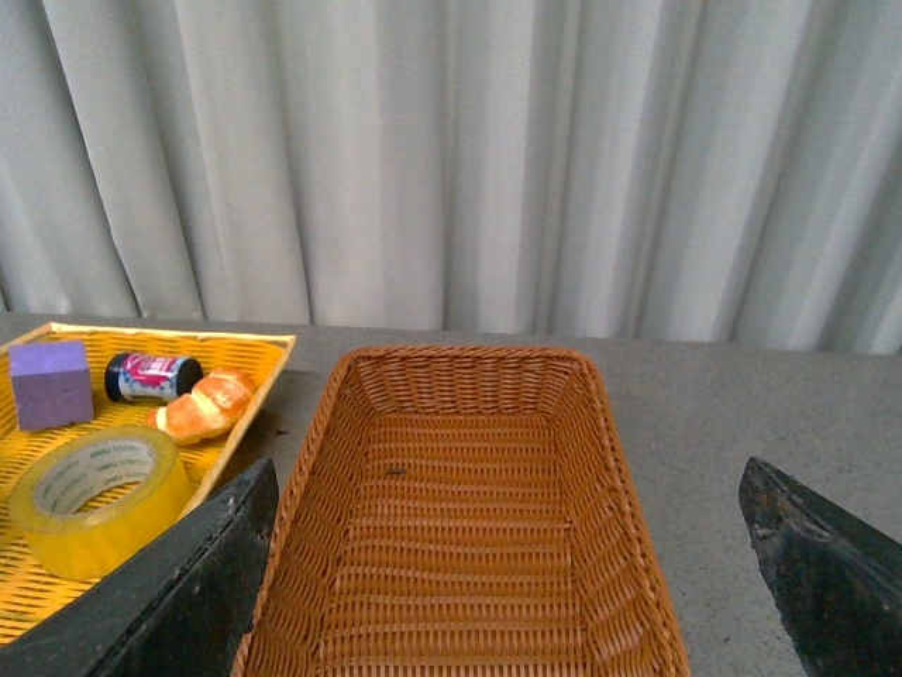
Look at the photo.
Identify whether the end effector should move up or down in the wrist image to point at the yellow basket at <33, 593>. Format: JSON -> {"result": "down"}
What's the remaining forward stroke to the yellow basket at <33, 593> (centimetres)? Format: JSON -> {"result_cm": 17.1}
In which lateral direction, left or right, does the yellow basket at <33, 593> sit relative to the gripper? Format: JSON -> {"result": "left"}
